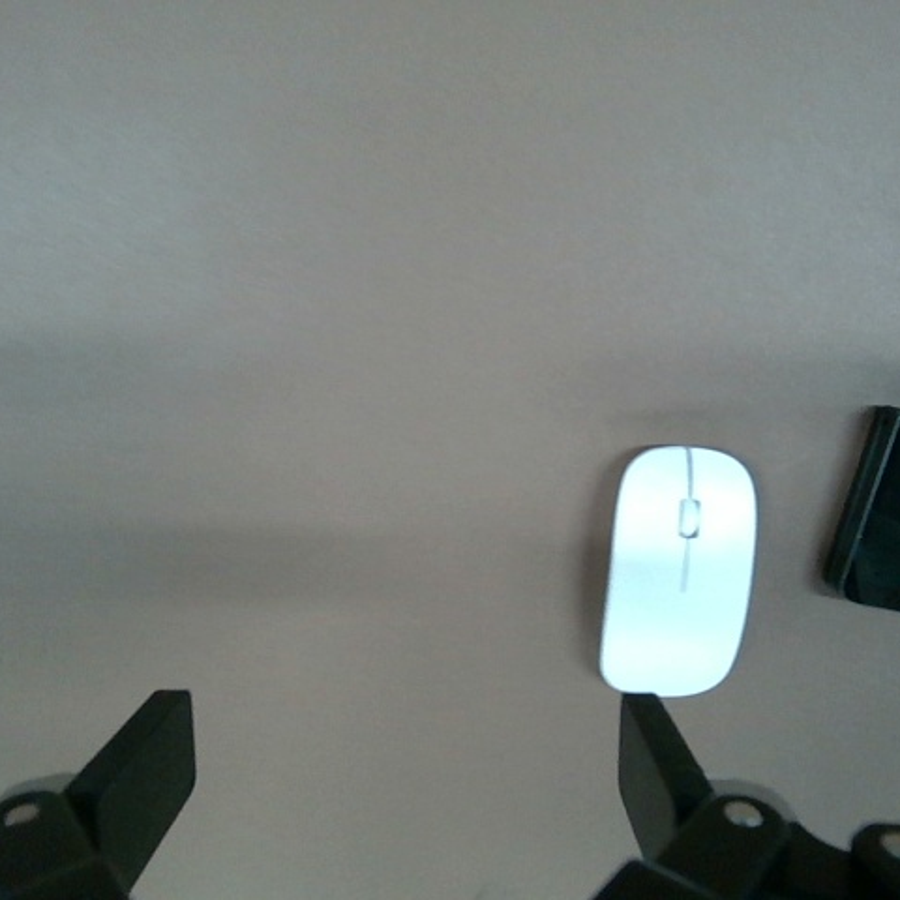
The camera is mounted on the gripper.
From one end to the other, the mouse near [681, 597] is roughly 111 mm.
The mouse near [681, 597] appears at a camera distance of 296 mm.
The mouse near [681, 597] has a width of 59 mm.
